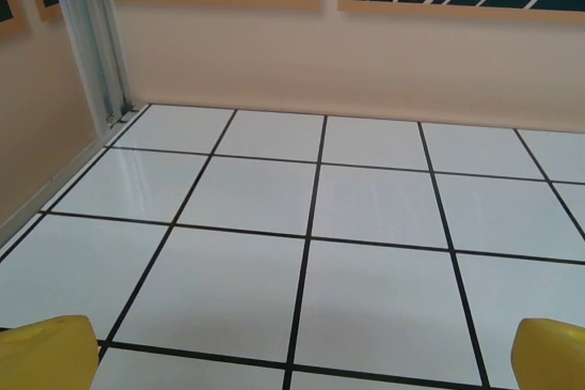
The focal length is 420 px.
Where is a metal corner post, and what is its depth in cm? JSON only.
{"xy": [92, 22], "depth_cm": 44.7}
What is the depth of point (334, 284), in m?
0.264
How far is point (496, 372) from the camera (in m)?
0.216
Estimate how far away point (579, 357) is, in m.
0.074
